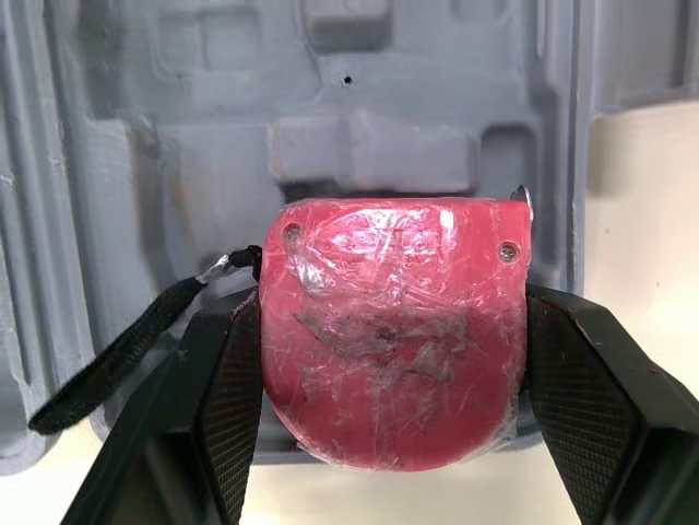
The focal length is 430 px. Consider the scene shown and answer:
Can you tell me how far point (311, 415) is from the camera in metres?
0.086

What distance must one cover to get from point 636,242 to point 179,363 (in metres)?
0.116

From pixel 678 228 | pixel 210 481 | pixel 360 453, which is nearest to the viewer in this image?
pixel 210 481

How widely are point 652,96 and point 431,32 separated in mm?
48

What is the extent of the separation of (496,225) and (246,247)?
0.058 metres

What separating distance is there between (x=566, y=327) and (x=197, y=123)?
3.57 inches

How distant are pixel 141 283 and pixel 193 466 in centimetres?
5.6

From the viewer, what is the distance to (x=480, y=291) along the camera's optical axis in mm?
86

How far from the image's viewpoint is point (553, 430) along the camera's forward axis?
8.2 centimetres

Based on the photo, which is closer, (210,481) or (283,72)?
(210,481)

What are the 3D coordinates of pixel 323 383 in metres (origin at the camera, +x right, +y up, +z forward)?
(-0.006, -0.024, 0.087)

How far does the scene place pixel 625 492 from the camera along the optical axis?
0.061m

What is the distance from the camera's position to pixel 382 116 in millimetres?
97

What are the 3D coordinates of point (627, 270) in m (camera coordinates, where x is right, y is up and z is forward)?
(0.075, -0.002, 0.115)

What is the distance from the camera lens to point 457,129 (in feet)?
0.322

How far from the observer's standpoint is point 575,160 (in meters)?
0.095

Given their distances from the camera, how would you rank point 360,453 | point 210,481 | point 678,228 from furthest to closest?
point 678,228
point 360,453
point 210,481

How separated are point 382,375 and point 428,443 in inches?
0.63

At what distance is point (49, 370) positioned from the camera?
0.102m

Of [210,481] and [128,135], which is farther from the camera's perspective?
[128,135]

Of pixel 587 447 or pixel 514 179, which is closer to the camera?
pixel 587 447

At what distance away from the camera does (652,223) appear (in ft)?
0.372

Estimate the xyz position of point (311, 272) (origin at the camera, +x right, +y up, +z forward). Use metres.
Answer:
(-0.008, -0.002, 0.088)
